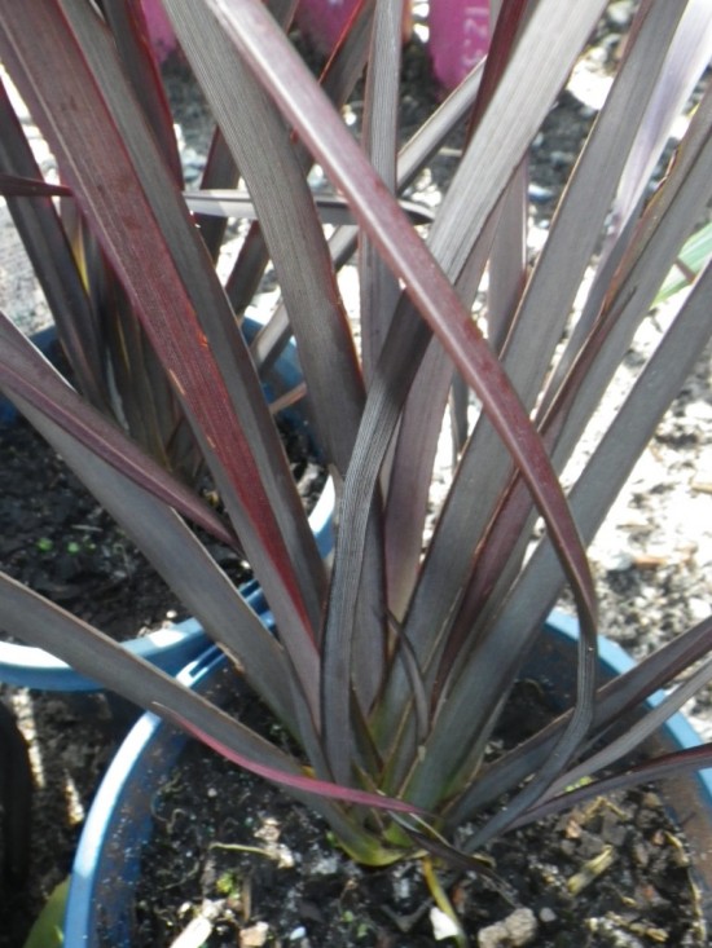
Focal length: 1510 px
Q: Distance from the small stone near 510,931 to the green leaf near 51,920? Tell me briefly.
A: Around 164 millimetres, point to point.
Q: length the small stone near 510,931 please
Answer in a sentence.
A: That's around 19 millimetres.
